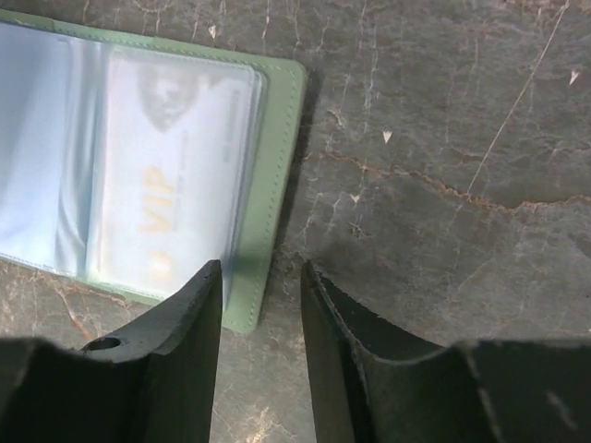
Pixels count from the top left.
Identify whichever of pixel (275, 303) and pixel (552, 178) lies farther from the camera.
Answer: pixel (275, 303)
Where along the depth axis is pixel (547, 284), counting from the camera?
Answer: 142 mm
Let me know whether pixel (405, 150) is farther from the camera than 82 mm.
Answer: yes
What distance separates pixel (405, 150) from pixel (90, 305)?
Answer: 148 mm
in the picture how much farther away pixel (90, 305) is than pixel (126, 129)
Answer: 30 mm
